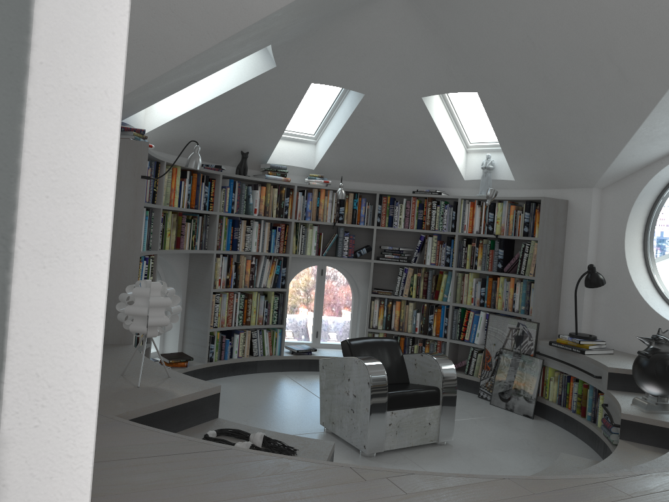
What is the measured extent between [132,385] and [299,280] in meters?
30.0

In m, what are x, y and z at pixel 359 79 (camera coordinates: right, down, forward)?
(0.24, -1.46, 5.47)

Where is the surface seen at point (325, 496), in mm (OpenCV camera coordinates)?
(-31, 850, 1873)

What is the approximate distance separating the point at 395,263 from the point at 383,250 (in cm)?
37

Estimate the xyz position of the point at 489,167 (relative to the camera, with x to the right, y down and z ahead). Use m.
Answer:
(1.64, -0.70, 6.11)

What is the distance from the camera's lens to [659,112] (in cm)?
424

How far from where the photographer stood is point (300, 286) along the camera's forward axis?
3284cm

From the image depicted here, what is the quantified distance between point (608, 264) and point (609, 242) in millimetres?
207

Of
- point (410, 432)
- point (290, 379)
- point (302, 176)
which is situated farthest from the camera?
point (302, 176)

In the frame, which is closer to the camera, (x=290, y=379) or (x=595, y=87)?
(x=595, y=87)

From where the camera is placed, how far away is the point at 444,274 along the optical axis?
636 cm

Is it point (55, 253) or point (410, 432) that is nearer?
point (55, 253)

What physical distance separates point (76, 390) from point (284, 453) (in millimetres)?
1722

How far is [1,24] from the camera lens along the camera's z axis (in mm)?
1012

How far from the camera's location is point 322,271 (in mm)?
6855

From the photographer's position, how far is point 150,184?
4.62 meters

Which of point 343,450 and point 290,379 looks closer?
point 343,450

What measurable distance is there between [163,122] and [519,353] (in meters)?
3.88

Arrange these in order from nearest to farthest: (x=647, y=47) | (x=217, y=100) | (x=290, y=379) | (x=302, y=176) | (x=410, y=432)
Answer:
(x=647, y=47) → (x=410, y=432) → (x=217, y=100) → (x=290, y=379) → (x=302, y=176)

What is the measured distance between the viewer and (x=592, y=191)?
5449 mm

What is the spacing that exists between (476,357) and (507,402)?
2.08 feet

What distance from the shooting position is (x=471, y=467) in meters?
4.02

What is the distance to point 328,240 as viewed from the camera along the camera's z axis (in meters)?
6.74
